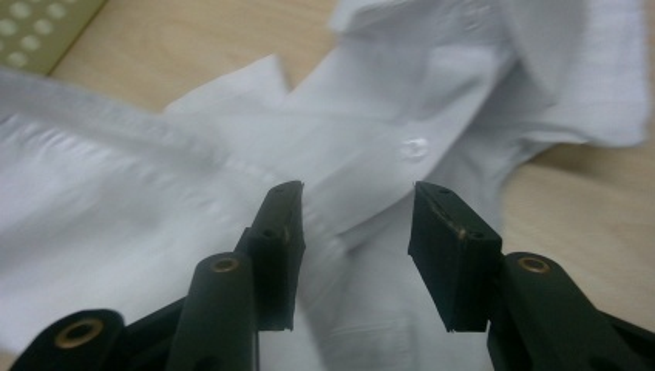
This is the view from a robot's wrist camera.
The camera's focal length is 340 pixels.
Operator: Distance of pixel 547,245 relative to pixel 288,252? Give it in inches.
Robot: About 5.2 inches.
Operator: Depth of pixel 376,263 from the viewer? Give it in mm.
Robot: Its depth is about 165 millimetres.
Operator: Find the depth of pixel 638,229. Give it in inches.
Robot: Its depth is about 5.7 inches.
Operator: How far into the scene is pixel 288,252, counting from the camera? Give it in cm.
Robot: The depth is 7.6 centimetres.
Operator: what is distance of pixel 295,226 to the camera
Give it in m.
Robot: It's about 0.090 metres away.
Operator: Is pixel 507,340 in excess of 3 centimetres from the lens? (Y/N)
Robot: Y
